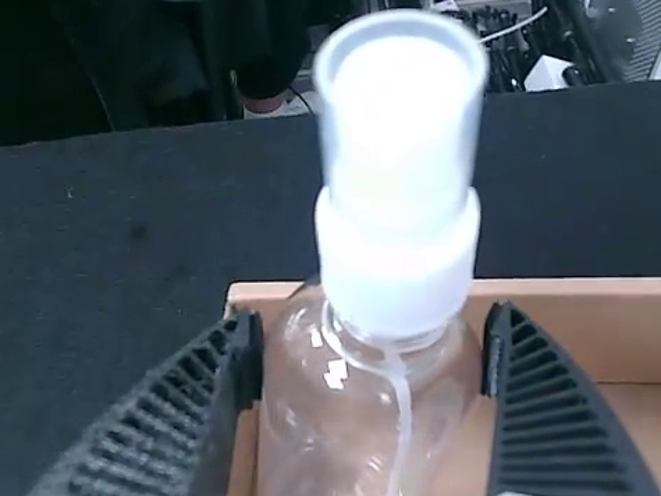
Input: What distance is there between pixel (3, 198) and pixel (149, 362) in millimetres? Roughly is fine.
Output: 135
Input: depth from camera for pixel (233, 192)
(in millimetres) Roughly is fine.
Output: 296
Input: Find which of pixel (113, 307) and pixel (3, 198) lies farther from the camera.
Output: pixel (3, 198)
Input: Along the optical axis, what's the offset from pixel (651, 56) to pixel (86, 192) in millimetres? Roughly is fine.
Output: -661
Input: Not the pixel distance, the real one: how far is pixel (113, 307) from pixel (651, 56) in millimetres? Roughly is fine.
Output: 966
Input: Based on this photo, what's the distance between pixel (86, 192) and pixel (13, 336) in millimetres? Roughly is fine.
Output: 81
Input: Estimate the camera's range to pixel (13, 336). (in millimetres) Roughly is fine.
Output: 259
